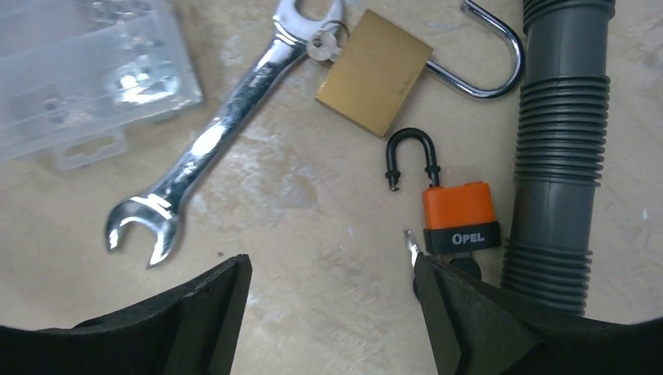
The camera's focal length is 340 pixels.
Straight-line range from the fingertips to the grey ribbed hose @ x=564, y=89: 17.2 centimeters.
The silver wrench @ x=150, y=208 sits 14.6 centimeters from the gripper's fingertips.
